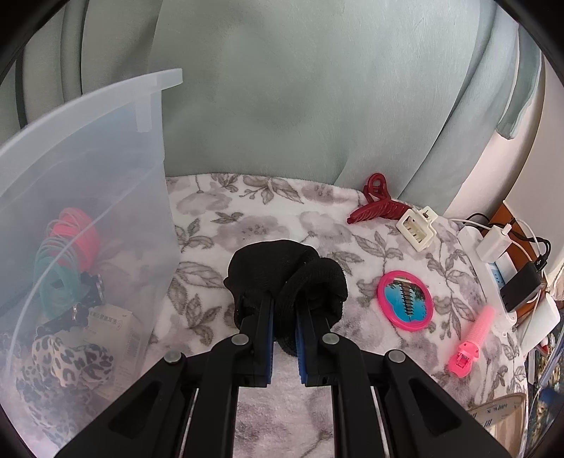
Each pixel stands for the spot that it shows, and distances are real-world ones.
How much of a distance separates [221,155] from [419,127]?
0.845 ft

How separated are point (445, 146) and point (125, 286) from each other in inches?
14.43

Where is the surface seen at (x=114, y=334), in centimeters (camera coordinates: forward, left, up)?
(9.3, 9.9, -5.5)

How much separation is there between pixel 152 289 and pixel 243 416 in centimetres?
11.5

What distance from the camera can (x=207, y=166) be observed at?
280 mm

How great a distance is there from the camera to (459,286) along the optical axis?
20.9 cm

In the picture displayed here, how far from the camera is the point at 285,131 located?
0.792 ft

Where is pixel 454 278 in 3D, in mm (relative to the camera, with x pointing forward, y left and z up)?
(217, -234, -48)

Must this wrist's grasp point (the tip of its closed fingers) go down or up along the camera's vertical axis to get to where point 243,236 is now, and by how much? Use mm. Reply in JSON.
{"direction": "up", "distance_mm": 41}

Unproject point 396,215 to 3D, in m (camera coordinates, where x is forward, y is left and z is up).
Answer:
(0.272, -0.164, 0.038)

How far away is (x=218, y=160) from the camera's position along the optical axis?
27.3 cm

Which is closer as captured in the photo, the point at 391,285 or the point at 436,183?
the point at 391,285

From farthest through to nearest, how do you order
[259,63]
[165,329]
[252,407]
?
[259,63] > [165,329] > [252,407]

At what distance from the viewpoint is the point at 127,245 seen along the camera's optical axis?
10.3 centimetres

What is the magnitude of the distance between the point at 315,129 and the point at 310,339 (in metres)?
0.240

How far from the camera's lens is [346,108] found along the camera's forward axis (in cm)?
20.6

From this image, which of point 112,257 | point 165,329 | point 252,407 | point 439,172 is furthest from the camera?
point 439,172

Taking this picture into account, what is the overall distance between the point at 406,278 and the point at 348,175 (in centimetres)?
15.1

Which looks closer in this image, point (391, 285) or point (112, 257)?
point (112, 257)

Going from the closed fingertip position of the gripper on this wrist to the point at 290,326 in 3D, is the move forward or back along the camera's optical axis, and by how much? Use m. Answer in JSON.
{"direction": "back", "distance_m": 0.030}

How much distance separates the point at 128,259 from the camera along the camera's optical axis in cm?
10.7

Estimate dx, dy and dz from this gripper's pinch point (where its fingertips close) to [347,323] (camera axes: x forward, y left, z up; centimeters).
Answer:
(4.0, -5.8, -3.5)

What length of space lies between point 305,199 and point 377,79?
0.592 ft

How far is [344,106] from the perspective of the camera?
0.673 ft

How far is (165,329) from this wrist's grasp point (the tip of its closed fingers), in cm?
10.1

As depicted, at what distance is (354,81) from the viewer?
176 mm

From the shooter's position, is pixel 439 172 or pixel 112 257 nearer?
pixel 112 257
